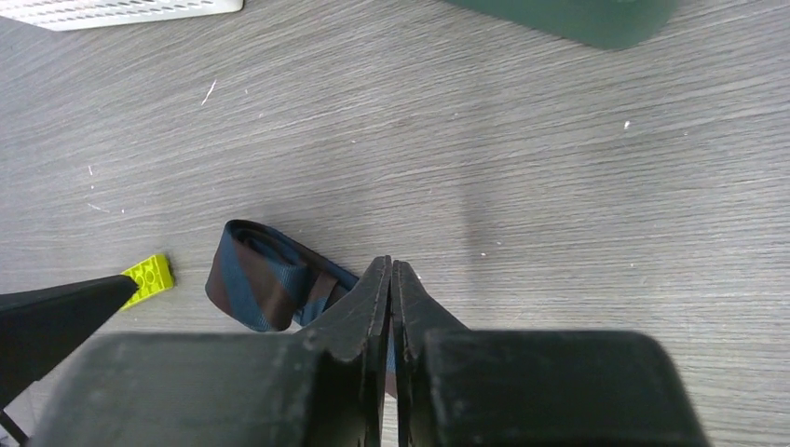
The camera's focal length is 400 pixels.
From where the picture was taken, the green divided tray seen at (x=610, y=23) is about twenty-one centimetres away.
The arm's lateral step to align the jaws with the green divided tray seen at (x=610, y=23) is eleven centimetres right.
